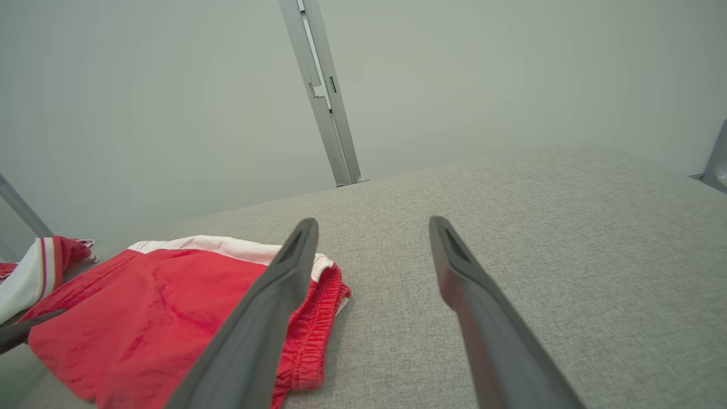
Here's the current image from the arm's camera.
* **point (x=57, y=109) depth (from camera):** 62 centimetres
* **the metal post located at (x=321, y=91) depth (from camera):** 60 centimetres
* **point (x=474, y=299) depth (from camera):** 7 centimetres
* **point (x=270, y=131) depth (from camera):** 64 centimetres
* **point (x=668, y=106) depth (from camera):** 58 centimetres
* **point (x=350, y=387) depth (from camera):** 18 centimetres
